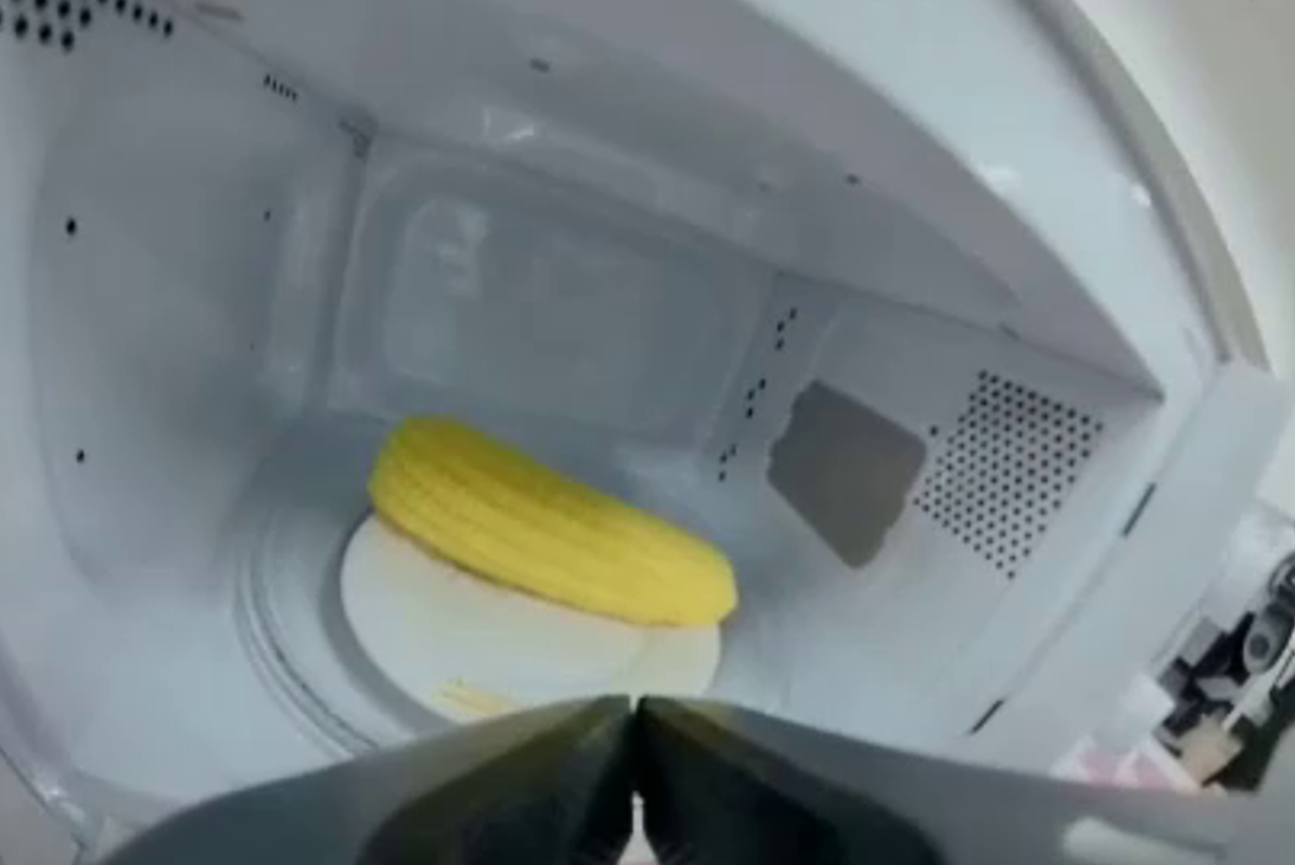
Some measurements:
- object width the yellow corn cob: 5 centimeters
- longest side of the yellow corn cob: 15 centimeters
- depth reading for the yellow corn cob: 18 centimeters
